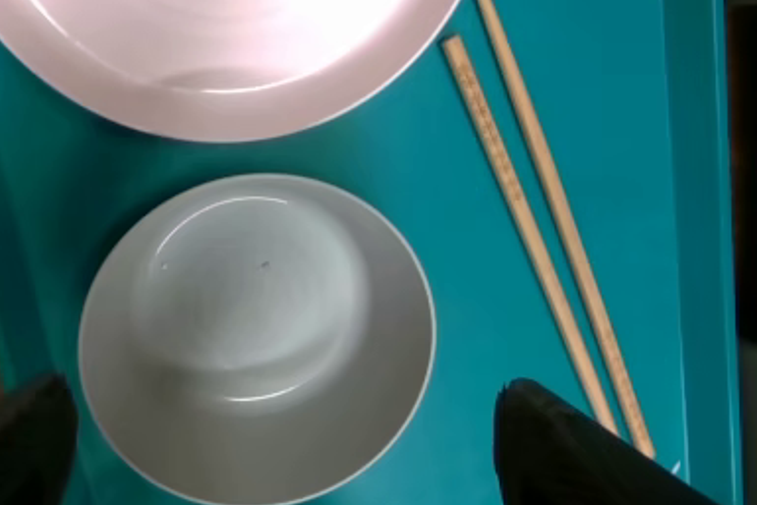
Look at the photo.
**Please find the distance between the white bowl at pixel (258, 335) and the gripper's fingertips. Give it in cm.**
16.4 centimetres.

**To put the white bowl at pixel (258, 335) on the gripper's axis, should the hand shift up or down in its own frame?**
Down.

